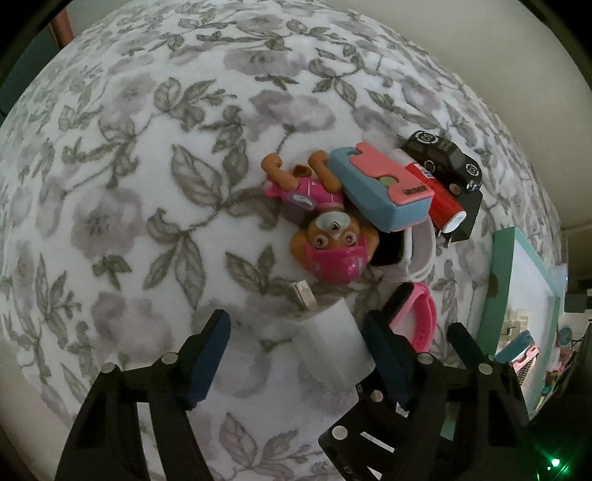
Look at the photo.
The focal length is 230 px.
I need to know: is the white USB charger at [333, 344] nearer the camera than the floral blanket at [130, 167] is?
Yes.

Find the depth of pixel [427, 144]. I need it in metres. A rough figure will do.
Maybe 0.14 m.

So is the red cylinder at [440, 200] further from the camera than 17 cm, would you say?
No.

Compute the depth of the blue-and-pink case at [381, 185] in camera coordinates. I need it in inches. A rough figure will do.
Estimated at 4 in.

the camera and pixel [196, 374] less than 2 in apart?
No.

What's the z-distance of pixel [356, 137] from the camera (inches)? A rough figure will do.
6 in, roughly.

